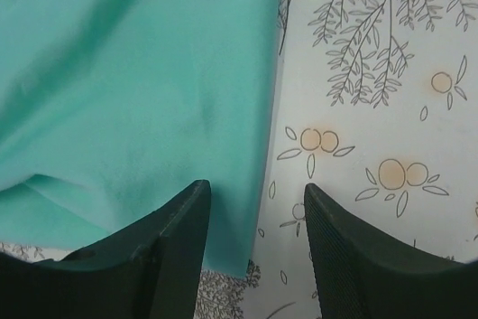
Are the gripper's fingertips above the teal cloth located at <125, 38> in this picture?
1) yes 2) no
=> 2
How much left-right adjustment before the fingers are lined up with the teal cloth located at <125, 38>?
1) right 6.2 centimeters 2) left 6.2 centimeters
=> 2
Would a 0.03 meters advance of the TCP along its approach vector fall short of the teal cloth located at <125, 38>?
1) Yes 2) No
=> 1
